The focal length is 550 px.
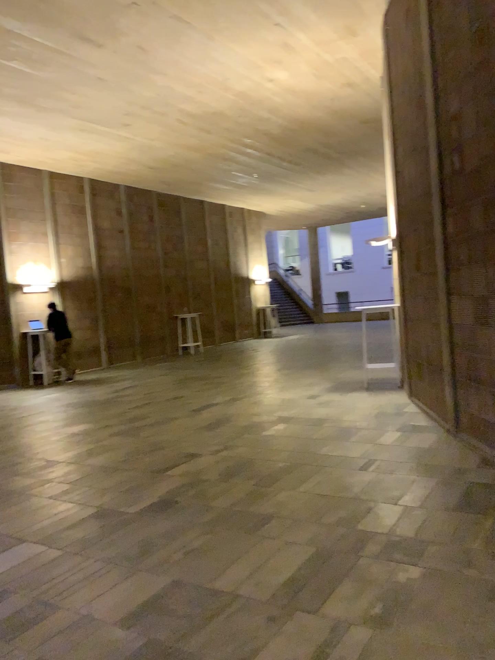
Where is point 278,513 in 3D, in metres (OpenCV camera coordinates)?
(0.21, 1.26, 3.63)

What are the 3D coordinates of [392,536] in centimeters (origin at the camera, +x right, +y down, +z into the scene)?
(84, 123, 315)

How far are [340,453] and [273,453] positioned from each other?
603 millimetres

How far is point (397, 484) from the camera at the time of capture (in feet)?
13.0

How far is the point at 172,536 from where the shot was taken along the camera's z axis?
135 inches

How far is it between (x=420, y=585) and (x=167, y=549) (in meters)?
1.44

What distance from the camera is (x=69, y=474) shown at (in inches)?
189

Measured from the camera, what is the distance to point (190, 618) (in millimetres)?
2512

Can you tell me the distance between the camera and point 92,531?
3584 mm

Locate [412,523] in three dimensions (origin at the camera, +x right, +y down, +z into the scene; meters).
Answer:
(1.00, 1.20, 3.30)

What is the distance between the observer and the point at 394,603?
249 cm

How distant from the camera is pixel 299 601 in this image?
2578mm

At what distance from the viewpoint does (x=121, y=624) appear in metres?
2.52

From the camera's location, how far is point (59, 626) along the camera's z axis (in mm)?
2533
